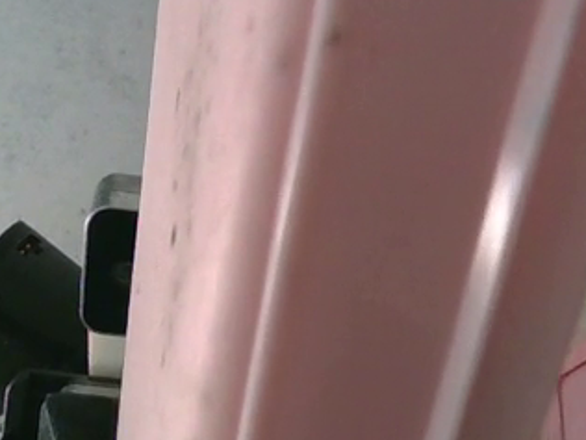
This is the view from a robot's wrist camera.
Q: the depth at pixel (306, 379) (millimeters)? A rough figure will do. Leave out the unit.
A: 59
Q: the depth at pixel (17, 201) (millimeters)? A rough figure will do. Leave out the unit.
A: 764
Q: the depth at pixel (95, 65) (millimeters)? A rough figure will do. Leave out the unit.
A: 778
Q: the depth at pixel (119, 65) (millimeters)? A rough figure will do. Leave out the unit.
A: 783
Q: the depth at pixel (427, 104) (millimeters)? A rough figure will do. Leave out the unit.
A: 58
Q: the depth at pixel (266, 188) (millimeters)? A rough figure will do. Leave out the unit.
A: 58
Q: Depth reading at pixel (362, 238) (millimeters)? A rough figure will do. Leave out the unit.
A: 58
